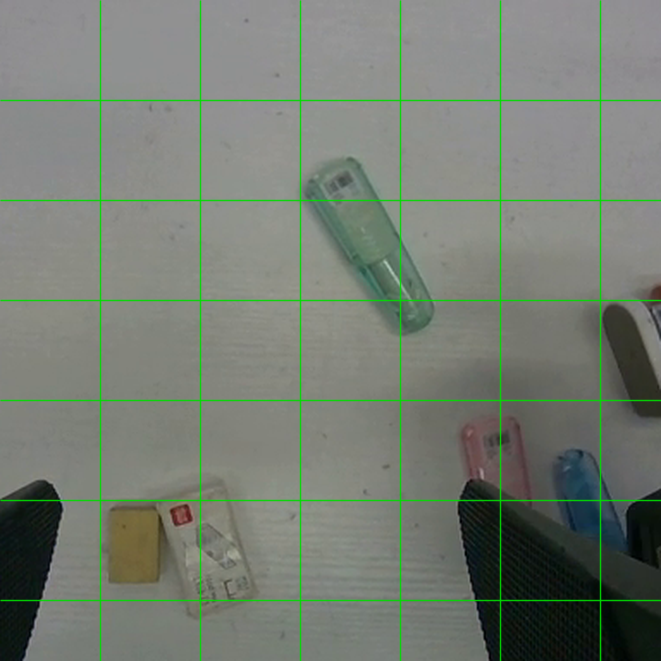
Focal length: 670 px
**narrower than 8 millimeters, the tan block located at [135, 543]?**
No

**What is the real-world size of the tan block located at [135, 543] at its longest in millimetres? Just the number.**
33

